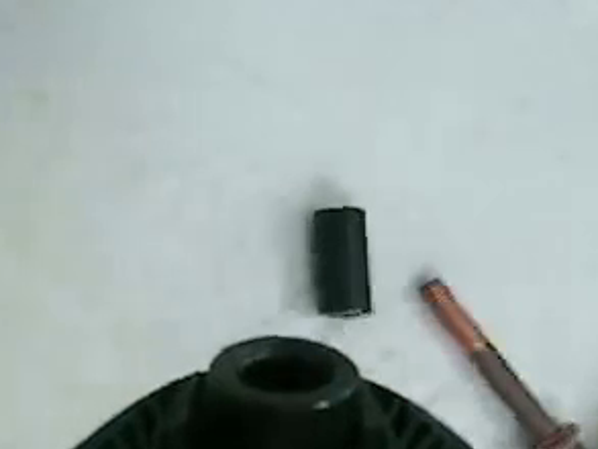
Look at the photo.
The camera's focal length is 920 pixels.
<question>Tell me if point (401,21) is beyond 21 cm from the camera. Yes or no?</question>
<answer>yes</answer>
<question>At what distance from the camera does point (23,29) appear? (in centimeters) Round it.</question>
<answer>From the lens, point (23,29) is about 30 cm away.</answer>
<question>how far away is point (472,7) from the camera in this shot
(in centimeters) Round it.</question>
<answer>Along the camera's viewing axis, point (472,7) is 34 cm out.</answer>
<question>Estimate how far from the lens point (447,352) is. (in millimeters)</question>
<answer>Measured from the camera, point (447,352) is 301 mm away.</answer>
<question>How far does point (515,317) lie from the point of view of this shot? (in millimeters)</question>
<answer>Point (515,317) lies at roughly 310 mm from the camera.</answer>
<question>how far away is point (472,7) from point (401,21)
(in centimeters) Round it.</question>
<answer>Point (472,7) lies at a distance from point (401,21) of about 3 cm.</answer>
